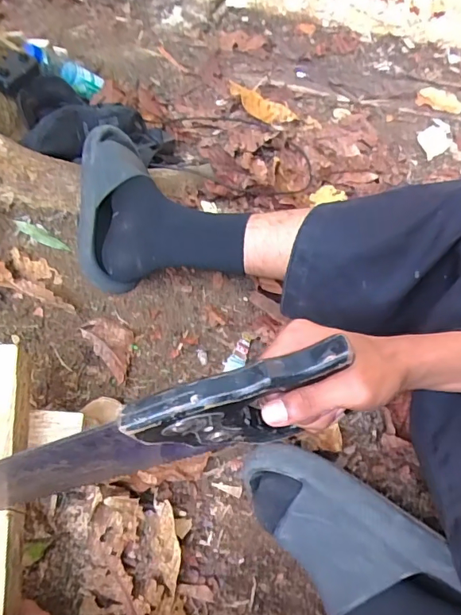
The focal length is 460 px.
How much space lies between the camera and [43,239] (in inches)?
28.00

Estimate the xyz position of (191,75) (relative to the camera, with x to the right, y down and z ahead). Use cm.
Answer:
(-10.8, -63.6, 127.1)

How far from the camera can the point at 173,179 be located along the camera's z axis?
0.876 metres

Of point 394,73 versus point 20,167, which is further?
point 394,73

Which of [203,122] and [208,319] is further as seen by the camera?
[203,122]

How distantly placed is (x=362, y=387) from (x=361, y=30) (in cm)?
137.8

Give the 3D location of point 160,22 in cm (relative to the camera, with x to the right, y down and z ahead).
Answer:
(-21.9, -89.6, 146.2)

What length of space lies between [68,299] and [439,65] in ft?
3.847

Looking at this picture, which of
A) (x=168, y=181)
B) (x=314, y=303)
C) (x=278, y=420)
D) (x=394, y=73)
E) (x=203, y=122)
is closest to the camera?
(x=278, y=420)

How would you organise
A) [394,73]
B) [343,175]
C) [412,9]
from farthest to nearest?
[412,9] → [394,73] → [343,175]

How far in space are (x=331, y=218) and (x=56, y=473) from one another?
15.85 inches

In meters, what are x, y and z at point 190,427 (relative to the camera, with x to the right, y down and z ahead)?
(-0.029, 0.088, 0.340)

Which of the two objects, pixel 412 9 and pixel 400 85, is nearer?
pixel 400 85

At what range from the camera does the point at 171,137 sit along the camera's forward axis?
1034mm

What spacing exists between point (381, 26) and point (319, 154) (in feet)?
2.191

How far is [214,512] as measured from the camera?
1.705 ft

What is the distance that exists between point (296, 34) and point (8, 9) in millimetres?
970

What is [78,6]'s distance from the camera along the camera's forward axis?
157.4 centimetres

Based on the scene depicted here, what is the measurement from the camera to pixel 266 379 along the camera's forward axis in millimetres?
325

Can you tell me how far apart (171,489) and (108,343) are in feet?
0.678

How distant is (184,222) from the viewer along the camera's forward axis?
0.629m

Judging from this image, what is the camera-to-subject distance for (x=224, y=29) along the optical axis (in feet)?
4.631

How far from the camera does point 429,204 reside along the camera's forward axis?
0.512 metres
